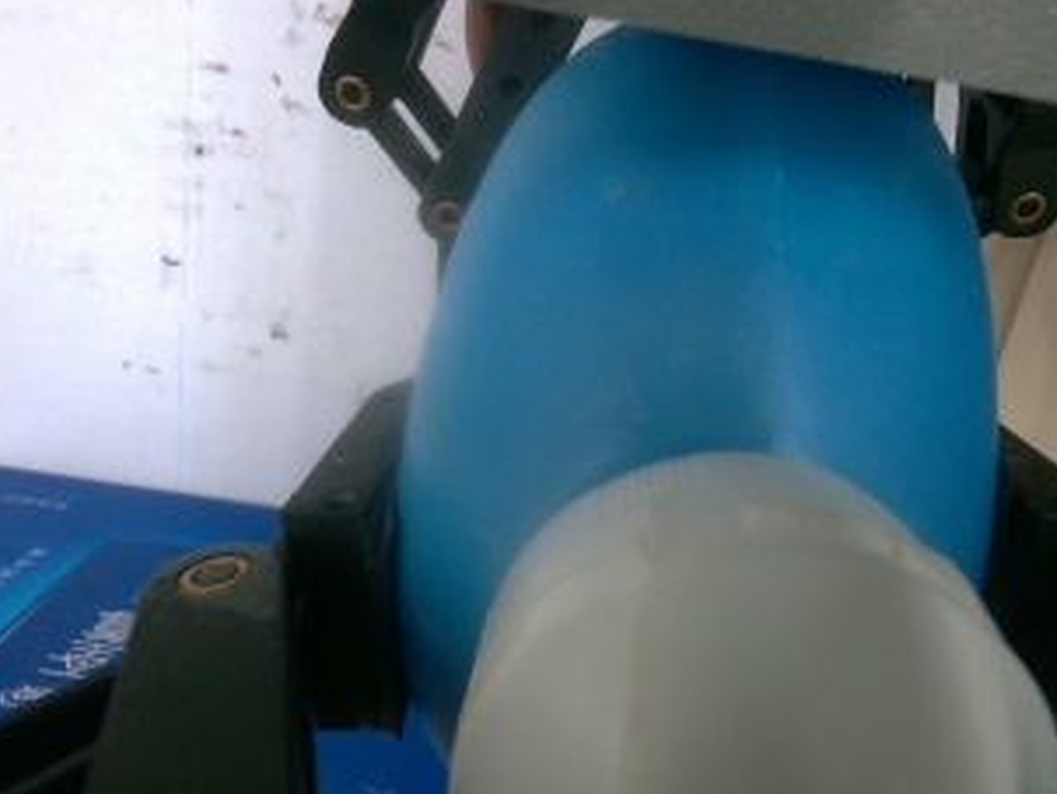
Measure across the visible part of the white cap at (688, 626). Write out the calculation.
Physical size ≈ 3.6 cm
Edges: (488, 626), (992, 626)
Size in pixels = 992 − 488 = 504 px
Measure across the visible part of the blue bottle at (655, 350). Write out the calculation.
Physical size ≈ 6.1 cm
Edges: (412, 426), (977, 251)
Size in pixels = √((977 − 412)² + (426 − 251)²) = 591 px
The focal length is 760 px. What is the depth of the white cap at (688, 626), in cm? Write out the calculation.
Depth = focal length × physical size / size in pixels = 760 × 3.6 / 504 = 5.4 cm
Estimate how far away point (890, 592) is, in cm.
5.1
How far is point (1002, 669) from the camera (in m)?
0.050
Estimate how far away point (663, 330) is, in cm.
6.8
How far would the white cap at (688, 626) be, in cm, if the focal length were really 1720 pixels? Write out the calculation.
Depth = focal length × physical size / size in pixels = 1720 × 3.6 / 504 = 12.3 cm
